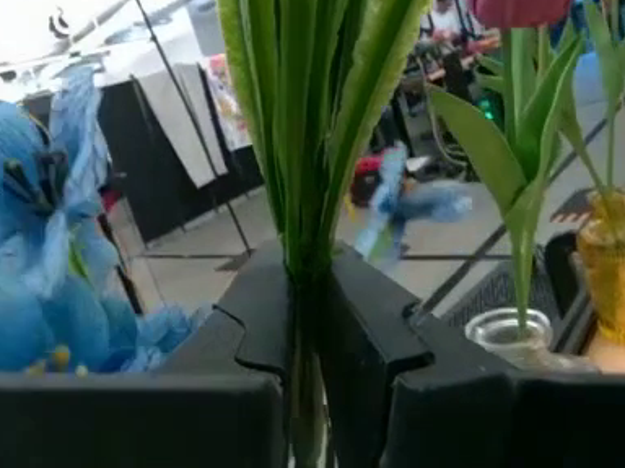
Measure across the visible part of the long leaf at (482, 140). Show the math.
Physical size ≈ 1.6 cm
Endpoints: (465, 152), (499, 130)
Size in pixels = √((499 − 465)² + (152 − 130)²) = 40 px
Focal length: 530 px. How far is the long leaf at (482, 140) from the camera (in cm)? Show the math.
Depth = focal length × physical size / size in pixels = 530 × 1.6 / 40 = 21.2 cm
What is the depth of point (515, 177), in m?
0.233
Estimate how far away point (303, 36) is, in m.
0.083
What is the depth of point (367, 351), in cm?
6.8
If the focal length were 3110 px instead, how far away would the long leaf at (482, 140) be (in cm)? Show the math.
Depth = focal length × physical size / size in pixels = 3110 × 1.6 / 40 = 124.4 cm
